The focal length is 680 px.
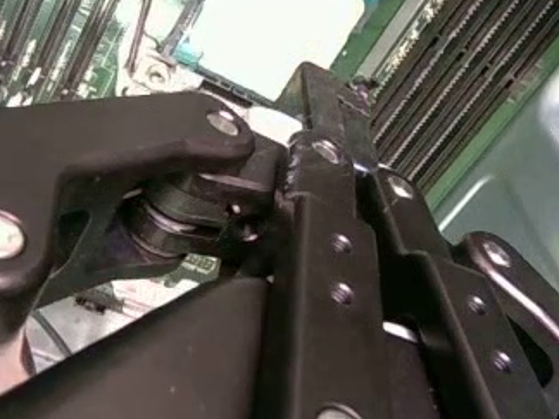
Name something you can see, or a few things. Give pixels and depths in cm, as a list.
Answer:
- pale square (266,2): 19.7 cm

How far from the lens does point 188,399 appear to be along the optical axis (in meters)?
0.068

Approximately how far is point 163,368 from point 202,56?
0.153 metres

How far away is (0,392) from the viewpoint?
0.218 feet

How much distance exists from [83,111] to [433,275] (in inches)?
2.15

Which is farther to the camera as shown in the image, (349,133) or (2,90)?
(2,90)

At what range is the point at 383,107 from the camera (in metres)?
0.228

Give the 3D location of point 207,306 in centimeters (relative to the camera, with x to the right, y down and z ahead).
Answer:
(-0.8, 1.1, 8.1)

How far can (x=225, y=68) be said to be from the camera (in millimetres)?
210

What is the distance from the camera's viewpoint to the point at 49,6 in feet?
0.659

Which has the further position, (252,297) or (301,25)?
(301,25)

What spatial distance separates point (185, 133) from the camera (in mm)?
102

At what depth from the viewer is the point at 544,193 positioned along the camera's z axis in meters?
0.211

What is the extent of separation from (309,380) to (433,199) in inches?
7.51

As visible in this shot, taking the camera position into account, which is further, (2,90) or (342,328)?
(2,90)

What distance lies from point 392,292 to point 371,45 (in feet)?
0.410

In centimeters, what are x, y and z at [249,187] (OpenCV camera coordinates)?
(-0.5, -0.4, 11.0)

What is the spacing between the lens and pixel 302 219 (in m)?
0.095
